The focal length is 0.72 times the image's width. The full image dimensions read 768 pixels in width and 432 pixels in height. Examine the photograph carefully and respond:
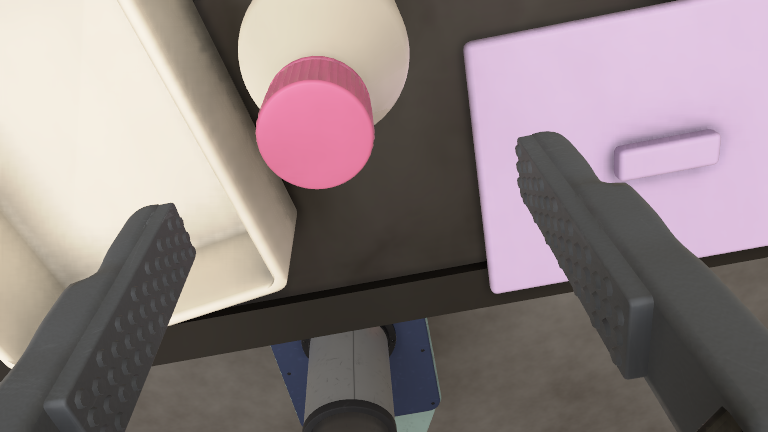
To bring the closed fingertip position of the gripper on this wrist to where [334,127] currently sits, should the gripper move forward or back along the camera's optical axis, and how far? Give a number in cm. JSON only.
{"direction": "forward", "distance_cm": 2.4}

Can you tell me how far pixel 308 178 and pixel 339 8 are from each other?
0.072 metres

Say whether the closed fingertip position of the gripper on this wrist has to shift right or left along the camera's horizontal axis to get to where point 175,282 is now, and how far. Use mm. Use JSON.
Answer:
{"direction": "left", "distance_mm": 38}

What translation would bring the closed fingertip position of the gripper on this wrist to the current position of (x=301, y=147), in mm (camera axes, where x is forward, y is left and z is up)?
(27, 16, 15)

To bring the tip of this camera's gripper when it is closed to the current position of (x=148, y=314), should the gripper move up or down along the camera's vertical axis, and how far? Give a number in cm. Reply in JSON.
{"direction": "down", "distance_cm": 2.3}

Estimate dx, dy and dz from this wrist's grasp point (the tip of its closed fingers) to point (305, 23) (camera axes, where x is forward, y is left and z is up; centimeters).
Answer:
(5.9, 1.9, 6.2)

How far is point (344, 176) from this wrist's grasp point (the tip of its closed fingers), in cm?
3.3

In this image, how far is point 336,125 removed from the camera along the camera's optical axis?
159mm

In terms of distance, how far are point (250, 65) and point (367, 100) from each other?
0.067m

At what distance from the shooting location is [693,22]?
0.357m

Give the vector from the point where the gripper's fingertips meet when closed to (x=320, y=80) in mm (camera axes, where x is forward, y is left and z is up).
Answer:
(18, 9, 33)

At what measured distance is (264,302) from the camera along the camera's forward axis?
0.463 m

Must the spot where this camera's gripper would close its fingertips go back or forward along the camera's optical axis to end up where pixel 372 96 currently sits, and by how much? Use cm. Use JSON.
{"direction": "forward", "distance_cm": 6.6}

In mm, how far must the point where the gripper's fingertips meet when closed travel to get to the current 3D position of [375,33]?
94

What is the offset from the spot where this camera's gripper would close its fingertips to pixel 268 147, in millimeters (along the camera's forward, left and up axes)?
(26, 25, 15)

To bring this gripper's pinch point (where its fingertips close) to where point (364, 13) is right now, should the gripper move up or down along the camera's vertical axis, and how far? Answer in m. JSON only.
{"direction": "up", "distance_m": 0.070}

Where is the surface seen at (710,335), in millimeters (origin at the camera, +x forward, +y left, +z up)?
(69, -40, -15)

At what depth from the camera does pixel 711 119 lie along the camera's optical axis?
38.7 cm

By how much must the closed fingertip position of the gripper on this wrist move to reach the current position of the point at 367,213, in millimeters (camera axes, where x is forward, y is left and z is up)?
(294, 4, -2)

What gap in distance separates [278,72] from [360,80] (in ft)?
0.084
